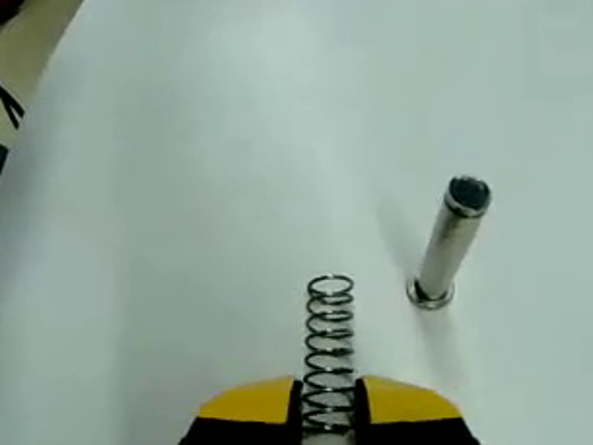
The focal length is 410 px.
I want to know how far the surface at (74, 366) is from the camera. (in inches)
Roughly 5.3 inches from the viewpoint.
Depth to the surface at (4, 376), please. (in inches)
The camera is 5.2 inches from the surface at (4, 376).
For this image, determine the depth of the pin at (446, 239). (in inches)
4.1 inches from the camera.
i need the depth for the surface at (18, 265)
(in inches)
About 6.4 inches.
Could you tell me how far apart the surface at (389, 368) and the surface at (4, 376) really are? (in inches)
It comes to 6.1 inches.
What's the length of the vector from the surface at (74, 366) to the pin at (446, 239)? (in inches)
~5.5 inches
Give an estimate of the distance between the surface at (339, 288) and the spring at (329, 342). (in inches)
Estimated: 0.8 inches.
